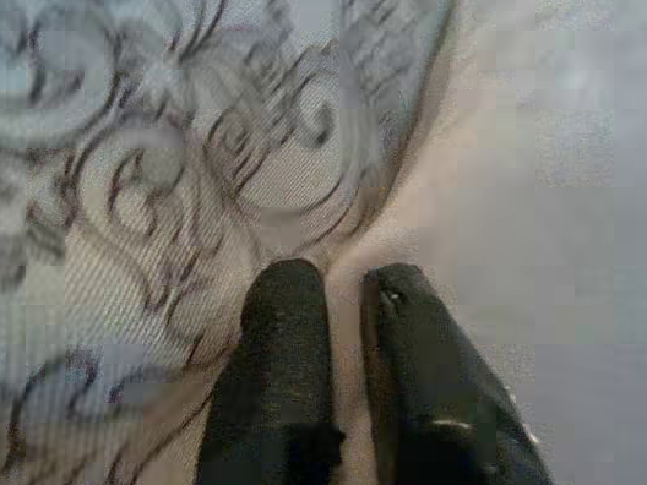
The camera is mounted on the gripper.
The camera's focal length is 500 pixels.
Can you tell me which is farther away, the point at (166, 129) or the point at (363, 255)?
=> The point at (363, 255)
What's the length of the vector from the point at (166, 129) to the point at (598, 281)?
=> 8.4 cm
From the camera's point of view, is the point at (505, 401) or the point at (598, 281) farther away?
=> The point at (598, 281)
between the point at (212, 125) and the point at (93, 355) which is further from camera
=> The point at (212, 125)
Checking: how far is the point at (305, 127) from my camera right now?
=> 12.7 cm
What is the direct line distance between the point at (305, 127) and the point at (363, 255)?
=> 3.6 cm
